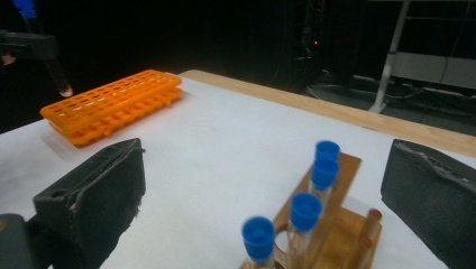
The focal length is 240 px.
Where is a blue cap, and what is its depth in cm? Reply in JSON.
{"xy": [307, 205], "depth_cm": 13.3}
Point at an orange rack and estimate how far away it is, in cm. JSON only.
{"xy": [90, 114], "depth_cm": 41.0}
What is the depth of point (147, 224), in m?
0.28
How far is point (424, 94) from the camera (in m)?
1.75
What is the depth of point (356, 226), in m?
0.24
